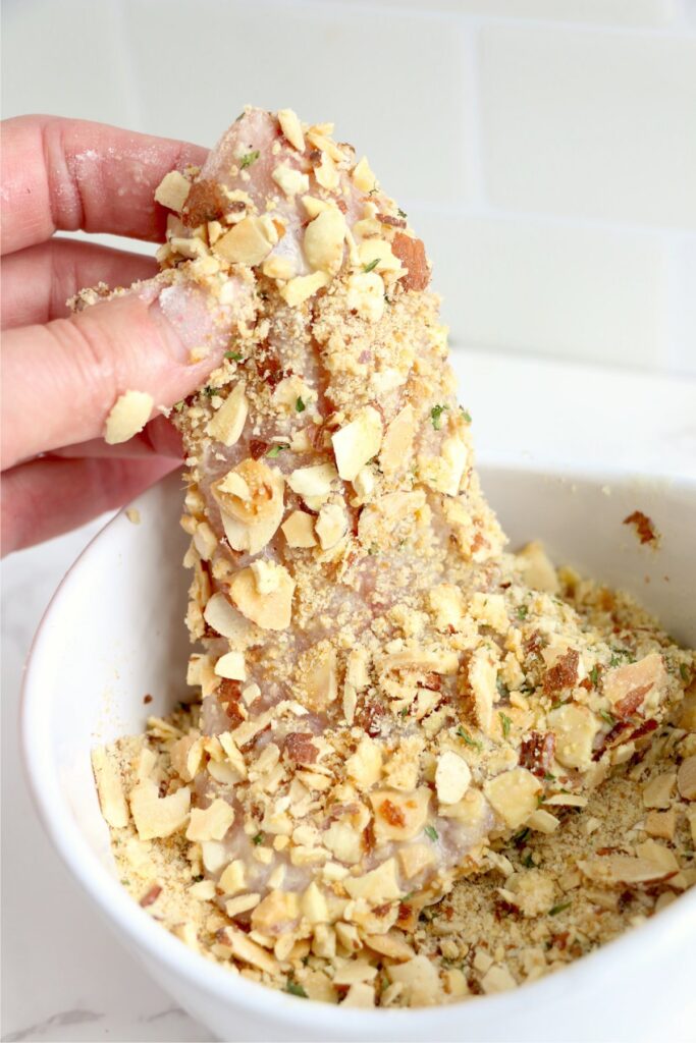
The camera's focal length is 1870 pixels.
- Looking at this photo, what's the depth of the sliced almond @ <251, 504> in cm?
- 28.5 cm.
- I need to know: is the spot at pixel <516, 493> over 25 cm from the camera? Return a boolean.
- True
- What's the distance to the spot at pixel <676, 769> from the camera position in cm?
- 29.3 cm.
- So how far away from us is the spot at pixel <625, 701> in this picture in cm?
- 29.3 cm.
- Give the depth of the spot at pixel <345, 817> relative to the camera. (Unit: cm)
- 28.0 cm.
- Say how far the spot at pixel <516, 493> is from the sliced almond @ <251, 504>. (Unit: cm)
- 6.3 cm.
